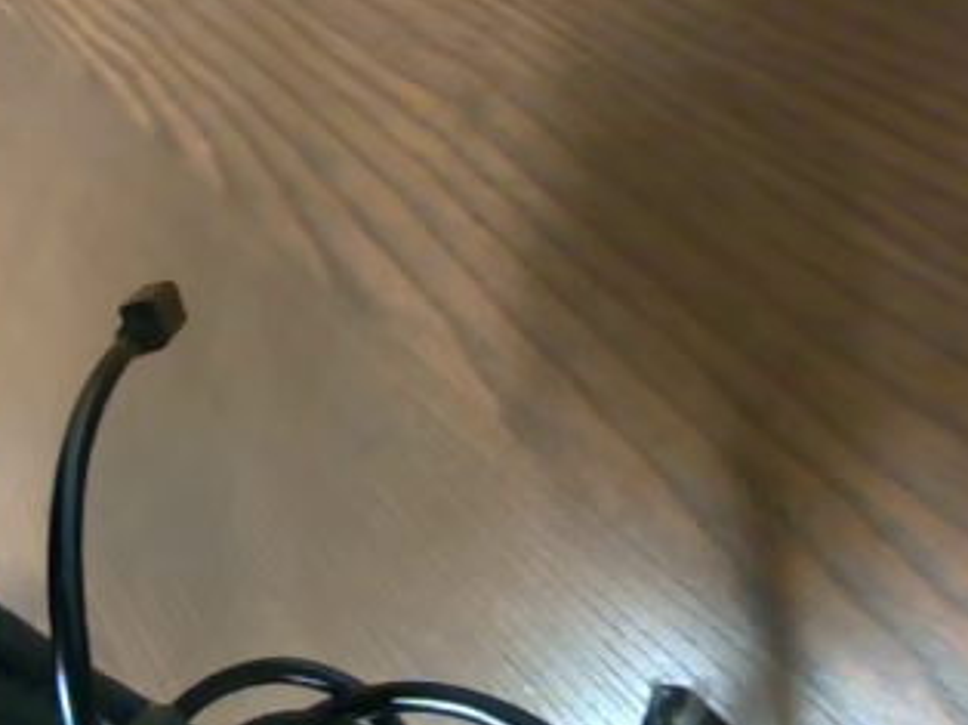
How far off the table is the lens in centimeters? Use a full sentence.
The lens's height over the table is 22.7 centimetres.
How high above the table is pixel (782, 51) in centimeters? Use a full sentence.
Relative to the table, the height of pixel (782, 51) is 0.0 centimetres.
